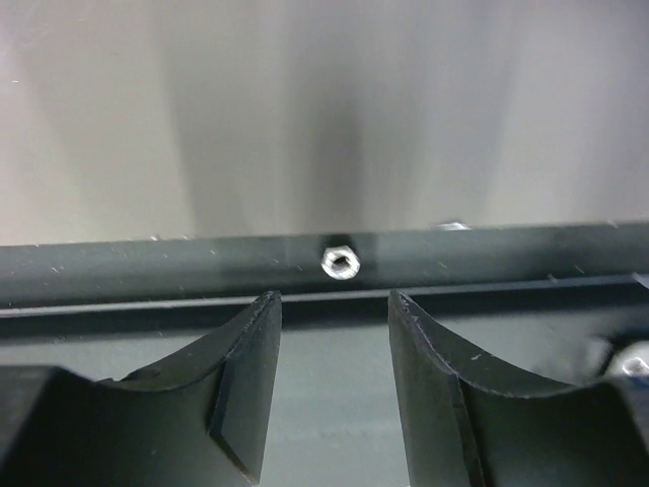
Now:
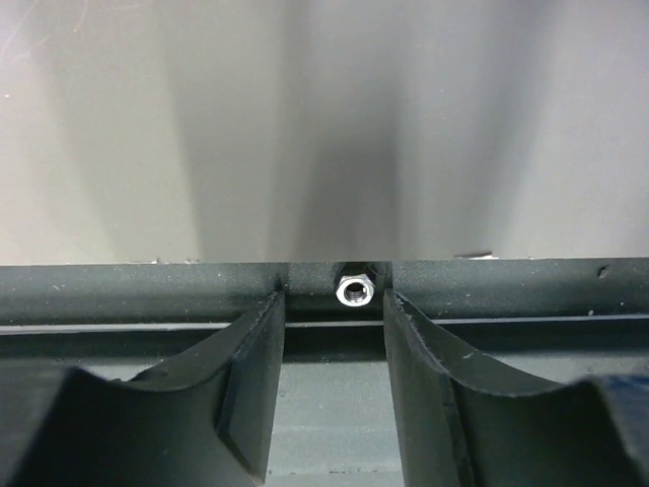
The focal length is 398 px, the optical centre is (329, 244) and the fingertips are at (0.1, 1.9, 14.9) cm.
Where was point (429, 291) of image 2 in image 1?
[408, 261]
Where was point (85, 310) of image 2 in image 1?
[83, 291]
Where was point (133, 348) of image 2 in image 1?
[132, 325]
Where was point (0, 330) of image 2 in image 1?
[0, 313]
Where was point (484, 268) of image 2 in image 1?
[456, 238]
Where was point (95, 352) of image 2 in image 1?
[97, 329]
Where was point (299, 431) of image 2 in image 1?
[290, 398]
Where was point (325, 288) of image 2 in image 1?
[311, 262]
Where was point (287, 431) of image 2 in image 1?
[279, 398]
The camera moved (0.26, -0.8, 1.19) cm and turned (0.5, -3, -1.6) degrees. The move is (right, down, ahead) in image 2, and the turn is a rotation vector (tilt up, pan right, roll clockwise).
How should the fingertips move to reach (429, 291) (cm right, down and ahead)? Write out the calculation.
Match in image 1: (408, 261)
Lens distortion: small
Corrected for the turn = (408, 261) rotated by (-0.5, 3, 1.6) degrees = (429, 267)
Disparity in y = 267 - 291 = -24 px
Pixels from centre = 267 - 244 = 23 px
Depth = (focal length · move down - pixels from centre · move ahead) / disparity = (398 · (-0.8) - 23 · 1.19) / (-24) = (-318.4 - 27.37) / (-24) = -345.77 / (-24) = 14.4 cm
Right of the camera = (x - centre x) · depth / focal length = (429 - 329) · 14.4 / 398 = 3.6 cm
Down from the camera = (y - centre y) · depth / focal length = (291 - 244) · 14.4 / 398 = 1.7 cm
From the fingertips = (right, down, depth) - fingertips = (3.6, 1.7, 14.4) - (0.1, 1.9, 14.9) = (3.5, -0.2, -0.5) cm
Between the fingers? maybe
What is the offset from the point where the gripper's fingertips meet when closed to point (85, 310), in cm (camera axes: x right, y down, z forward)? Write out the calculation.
Match in image 1: (83, 291)
Lens distortion: small
Corrected for the turn = (83, 291) rotated by (-0.5, 3, 1.6) degrees = (109, 287)
Disparity in x = 109 - 85 = 24 px
Pixels from centre = 109 - 329 = -220 px
Depth = (focal length · move right - pixels from centre · move ahead) / disparity = (398 · 0.26 - (-220) · 1.19) / 24 = (103.48 - (-261.8)) / 24 = 365.28 / 24 = 15.2 cm
Right of the camera ≈ -9.5 cm
Down from the camera ≈ 2.6 cm
From the fingertips = (right, down, depth) - fingertips = (-9.5, 2.6, 15.2) - (0.1, 1.9, 14.9) = (-9.6, 0.7, 0.3) cm
Between the fingers? no
